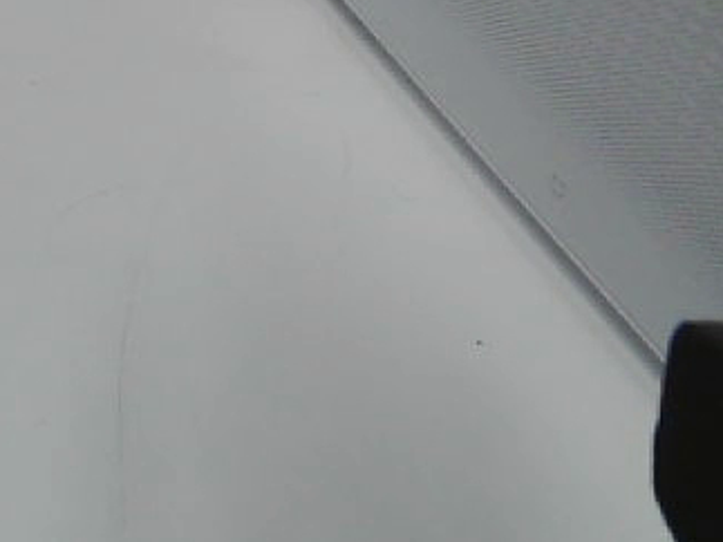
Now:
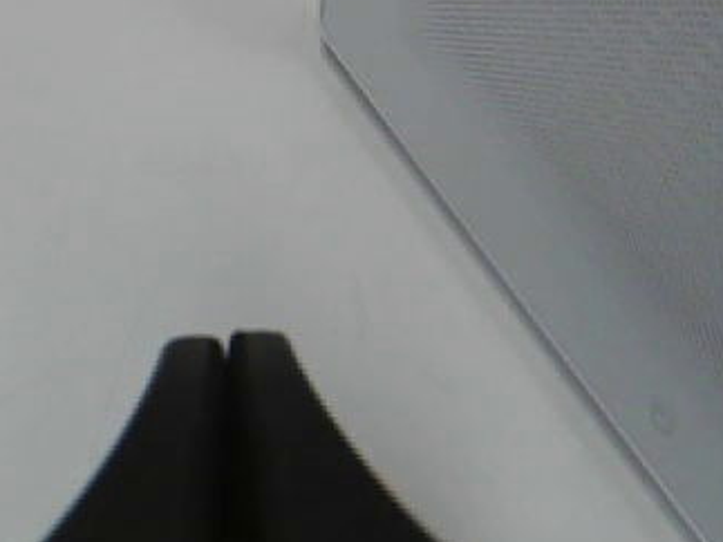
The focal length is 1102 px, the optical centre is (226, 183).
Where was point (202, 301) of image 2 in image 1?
[230, 148]
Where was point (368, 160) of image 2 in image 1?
[355, 64]
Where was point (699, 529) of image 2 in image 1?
[586, 279]
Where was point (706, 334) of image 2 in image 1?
[574, 104]
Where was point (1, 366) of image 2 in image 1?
[82, 185]
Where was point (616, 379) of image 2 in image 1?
[527, 177]
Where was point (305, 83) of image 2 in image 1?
[309, 16]
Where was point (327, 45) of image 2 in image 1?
out of view
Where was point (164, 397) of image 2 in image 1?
on the gripper
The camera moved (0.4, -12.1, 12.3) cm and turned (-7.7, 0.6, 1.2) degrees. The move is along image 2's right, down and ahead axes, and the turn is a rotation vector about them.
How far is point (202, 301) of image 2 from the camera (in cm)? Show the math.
Same point in image 1: (230, 148)
Lens distortion: small
Without the rotation = (230, 148) rotated by (7.7, -0.6, -1.2) degrees = (216, -2)
Shift in y = -2 − 301 = -303 px
Pixels from centre = -2 − 183 = -185 px
Depth = (focal length × move down − pixels from centre × move ahead) / shift = (1102 × (-12.1) − (-185) × 12.3) / (-303) = (-13334.2 − (-2275.5)) / (-303) = -11058.7 / (-303) = 36.5 cm
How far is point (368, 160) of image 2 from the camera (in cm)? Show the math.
Same point in image 1: (355, 64)
Lens distortion: small
Without the rotation = (355, 64) rotated by (7.7, -0.6, -1.2) degrees = (342, -91)
Shift in y = -91 − 160 = -251 px
Pixels from centre = -91 − 183 = -274 px
Depth = (focal length × move down − pixels from centre × move ahead) / shift = (1102 × (-12.1) − (-274) × 12.3) / (-251) = (-13334.2 − (-3370.2)) / (-251) = -9964 / (-251) = 39.7 cm
